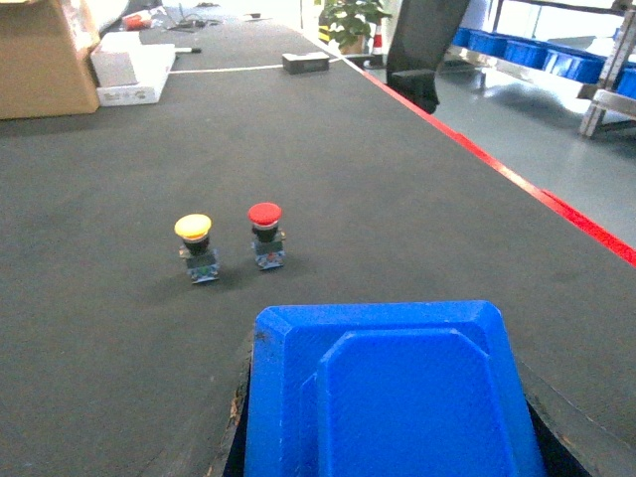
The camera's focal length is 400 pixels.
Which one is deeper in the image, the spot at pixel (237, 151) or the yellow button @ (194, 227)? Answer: When the yellow button @ (194, 227) and the spot at pixel (237, 151) are compared by camera distance, the farther is the spot at pixel (237, 151).
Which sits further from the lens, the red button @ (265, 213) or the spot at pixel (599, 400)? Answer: Checking the spot at pixel (599, 400) against the red button @ (265, 213), the farther from the camera turns out to be the red button @ (265, 213).
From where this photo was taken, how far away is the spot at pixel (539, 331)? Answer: Looking through the camera, the spot at pixel (539, 331) is about 16.7 inches away.
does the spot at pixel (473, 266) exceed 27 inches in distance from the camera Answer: No.
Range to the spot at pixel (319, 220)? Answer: The depth of the spot at pixel (319, 220) is 23.5 inches.
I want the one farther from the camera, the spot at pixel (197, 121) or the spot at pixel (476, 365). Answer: Of the pair the spot at pixel (197, 121) and the spot at pixel (476, 365), the one farther out is the spot at pixel (197, 121).
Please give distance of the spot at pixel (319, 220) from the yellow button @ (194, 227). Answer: The direct distance between the spot at pixel (319, 220) and the yellow button @ (194, 227) works out to 8.1 inches.
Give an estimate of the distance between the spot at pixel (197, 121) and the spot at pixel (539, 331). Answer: The 3D distance between the spot at pixel (197, 121) and the spot at pixel (539, 331) comes to 32.6 inches.
